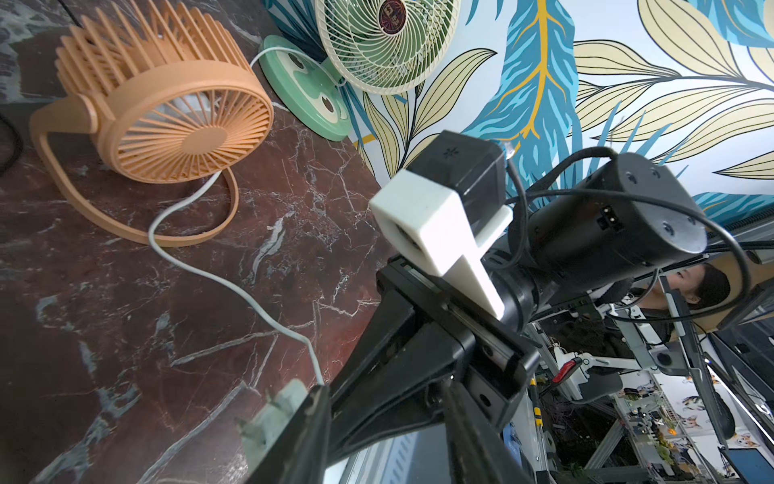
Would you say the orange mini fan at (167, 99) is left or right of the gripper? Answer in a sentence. The lateral correction needed for the orange mini fan at (167, 99) is to the left.
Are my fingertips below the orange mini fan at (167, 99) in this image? Yep.
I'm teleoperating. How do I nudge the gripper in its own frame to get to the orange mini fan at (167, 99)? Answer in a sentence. Measured from the fingertips in the gripper frame, the orange mini fan at (167, 99) lies 14.0 centimeters to the left, 8.5 centimeters up and 13.2 centimeters forward.
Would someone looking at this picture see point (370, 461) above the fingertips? Nope.
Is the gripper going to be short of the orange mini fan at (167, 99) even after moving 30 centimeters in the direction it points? nope
